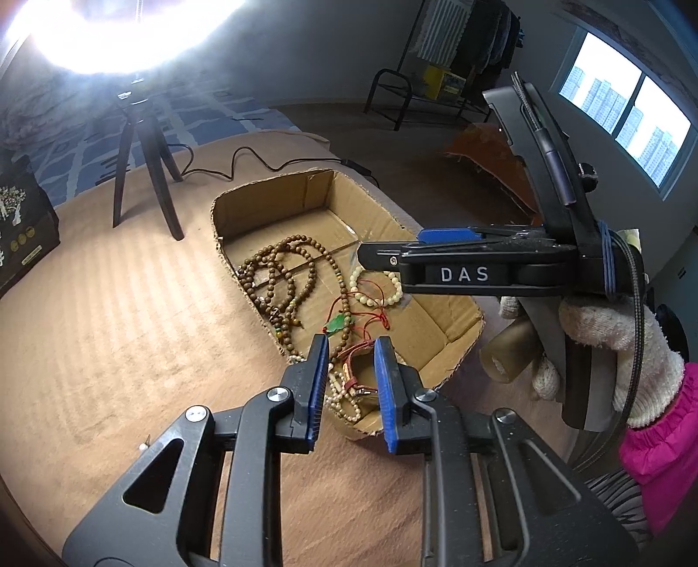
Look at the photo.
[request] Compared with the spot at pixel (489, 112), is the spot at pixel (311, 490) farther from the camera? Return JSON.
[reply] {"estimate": false}
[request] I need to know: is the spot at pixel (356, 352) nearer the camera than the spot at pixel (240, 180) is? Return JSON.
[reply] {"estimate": true}
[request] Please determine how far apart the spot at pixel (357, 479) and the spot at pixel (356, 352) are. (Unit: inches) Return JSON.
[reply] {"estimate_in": 4.5}
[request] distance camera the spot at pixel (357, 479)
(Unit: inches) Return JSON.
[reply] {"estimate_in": 6.9}
